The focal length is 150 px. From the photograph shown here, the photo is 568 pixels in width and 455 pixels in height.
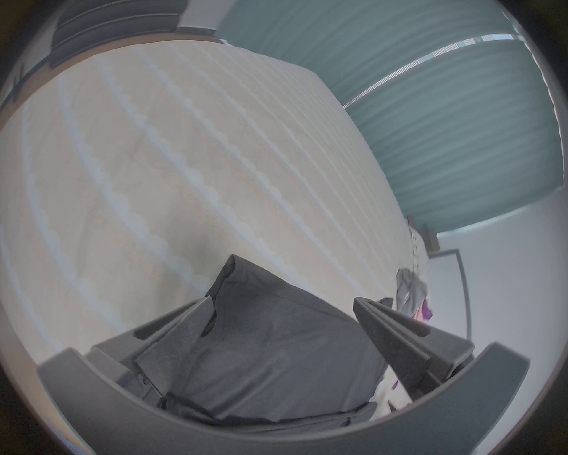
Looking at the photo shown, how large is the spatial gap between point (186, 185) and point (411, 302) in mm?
798

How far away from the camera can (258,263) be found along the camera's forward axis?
0.184 m

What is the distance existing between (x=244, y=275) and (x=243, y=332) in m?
0.062

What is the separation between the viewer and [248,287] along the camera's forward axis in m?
0.158

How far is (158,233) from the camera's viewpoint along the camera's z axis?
122 millimetres

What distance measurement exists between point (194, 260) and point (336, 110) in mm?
918

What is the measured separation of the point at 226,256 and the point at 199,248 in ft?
0.099

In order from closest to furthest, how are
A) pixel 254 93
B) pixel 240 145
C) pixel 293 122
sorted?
pixel 240 145 → pixel 254 93 → pixel 293 122

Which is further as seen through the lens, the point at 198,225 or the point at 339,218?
the point at 339,218

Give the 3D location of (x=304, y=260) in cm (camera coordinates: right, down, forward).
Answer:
(3.3, 5.2, 23.5)

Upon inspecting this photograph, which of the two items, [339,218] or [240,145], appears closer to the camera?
[240,145]

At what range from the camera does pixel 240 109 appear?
22.9 cm

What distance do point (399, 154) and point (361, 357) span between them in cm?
155.7

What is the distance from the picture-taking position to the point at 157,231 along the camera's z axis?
122mm

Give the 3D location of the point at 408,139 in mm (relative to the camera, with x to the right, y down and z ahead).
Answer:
(1090, -764, 981)

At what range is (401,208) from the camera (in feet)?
4.817

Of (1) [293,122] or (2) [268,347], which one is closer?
(2) [268,347]

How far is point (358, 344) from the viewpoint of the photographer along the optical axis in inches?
10.49

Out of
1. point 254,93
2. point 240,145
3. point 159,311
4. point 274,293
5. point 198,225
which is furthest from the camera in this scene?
point 254,93

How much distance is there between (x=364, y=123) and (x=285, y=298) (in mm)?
1521

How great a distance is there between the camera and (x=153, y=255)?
115mm

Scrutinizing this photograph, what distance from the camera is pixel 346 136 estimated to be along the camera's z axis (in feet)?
1.972

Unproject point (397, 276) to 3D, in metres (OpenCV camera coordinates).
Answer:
(0.499, 0.213, 0.562)
